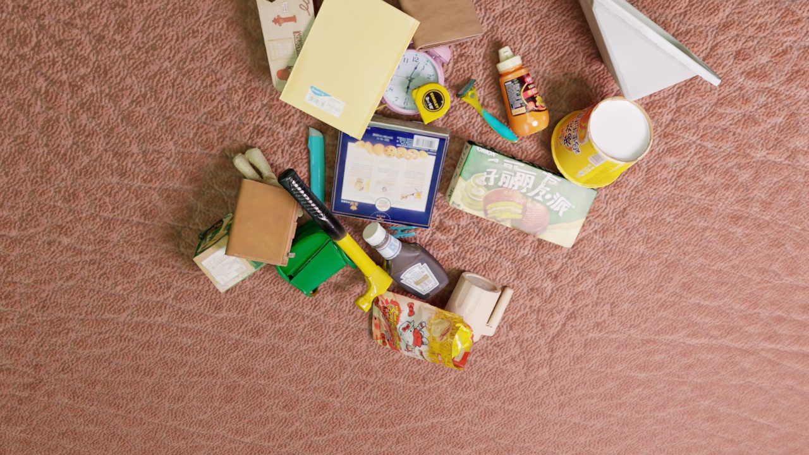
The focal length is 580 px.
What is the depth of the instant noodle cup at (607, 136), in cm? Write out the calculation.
Opposite edges: (550, 143), (652, 143)
Physical span ≈ 16.5 cm
Apparent span = 652 - 550 = 102 px
Distance = focal length × physical span / apparent span = 580 × 16.5 / 102 = 93.8 cm
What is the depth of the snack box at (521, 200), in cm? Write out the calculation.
Opposite edges: (454, 171), (584, 220)
Physical span ≈ 24.4 cm
Apparent span = √((584 - 454)² + (220 - 171)²) = 139 px
Distance = focal length × physical span / apparent span = 580 × 24.4 / 139 = 101.8 cm
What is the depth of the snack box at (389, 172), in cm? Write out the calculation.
Opposite edges: (335, 161), (441, 178)
Physical span ≈ 18.4 cm
Apparent span = √((441 - 335)² + (178 - 161)²) = 107 px
Distance = focal length × physical span / apparent span = 580 × 18.4 / 107 = 99.7 cm
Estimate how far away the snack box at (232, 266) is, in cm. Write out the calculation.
Opposite edges: (206, 228), (241, 280)
Physical span ≈ 11.2 cm
Apparent span = √((241 - 206)² + (280 - 228)²) = 63 px
Distance = focal length × physical span / apparent span = 580 × 11.2 / 63 = 103.1 cm
